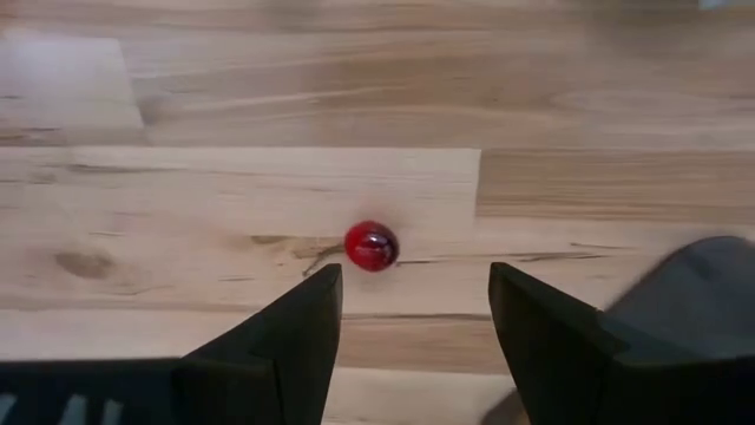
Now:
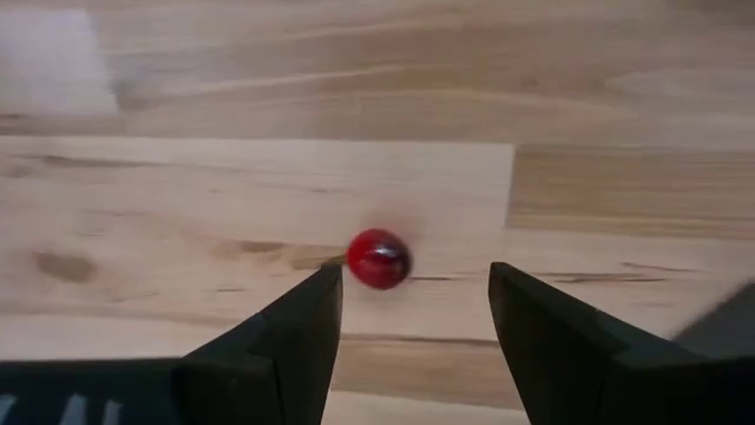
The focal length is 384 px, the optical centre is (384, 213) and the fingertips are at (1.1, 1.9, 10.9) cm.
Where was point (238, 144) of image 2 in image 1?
[246, 152]
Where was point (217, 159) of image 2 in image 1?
[228, 165]
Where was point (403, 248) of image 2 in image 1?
[391, 236]
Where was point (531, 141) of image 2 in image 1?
[494, 145]
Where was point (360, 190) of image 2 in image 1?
[353, 189]
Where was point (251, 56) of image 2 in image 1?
[258, 78]
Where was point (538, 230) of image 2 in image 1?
[502, 218]
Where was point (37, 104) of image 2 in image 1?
[63, 119]
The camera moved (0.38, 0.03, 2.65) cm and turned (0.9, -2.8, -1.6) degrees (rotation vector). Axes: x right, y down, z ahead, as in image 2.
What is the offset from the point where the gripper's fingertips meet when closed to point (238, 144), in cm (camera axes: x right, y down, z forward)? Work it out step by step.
Match in image 1: (246, 152)
Lens distortion: small
Without the rotation = (246, 152) rotated by (-0.9, 2.8, 1.6) degrees = (269, 156)
Shift in x = 269 - 238 = 31 px
Pixels from centre = 269 - 384 = -115 px
Depth = (focal length * move right - pixels from centre * move ahead) / shift = (384 * 0.38 - (-115) * 2.65) / 31 = (145.92 - (-304.75)) / 31 = 450.67 / 31 = 14.5 cm
Right of the camera = (x - centre x) * depth / focal length = (238 - 384) * 14.5 / 384 = -5.5 cm
Down from the camera = (y - centre y) * depth / focal length = (144 - 213) * 14.5 / 384 = -2.6 cm
From the fingertips = (right, down, depth) - fingertips = (-5.5, -2.6, 14.5) - (1.1, 1.9, 10.9) = (-6.6, -4.5, 3.6) cm
If I closed now, would that point be between the fingertips? no
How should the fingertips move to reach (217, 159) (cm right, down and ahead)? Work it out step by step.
Match in image 1: (228, 165)
Lens distortion: small
Without the rotation = (228, 165) rotated by (-0.9, 2.8, 1.6) degrees = (251, 168)
Shift in x = 251 - 217 = 34 px
Pixels from centre = 251 - 384 = -133 px
Depth = (focal length * move right - pixels from centre * move ahead) / shift = (384 * 0.38 - (-133) * 2.65) / 34 = (145.92 - (-352.45)) / 34 = 498.37 / 34 = 14.7 cm
Right of the camera = (x - centre x) * depth / focal length = (217 - 384) * 14.7 / 384 = -6.4 cm
Down from the camera = (y - centre y) * depth / focal length = (159 - 213) * 14.7 / 384 = -2.1 cm
From the fingertips = (right, down, depth) - fingertips = (-6.4, -2.1, 14.7) - (1.1, 1.9, 10.9) = (-7.5, -4.0, 3.8) cm
If I closed now, would that point be between the fingertips? no
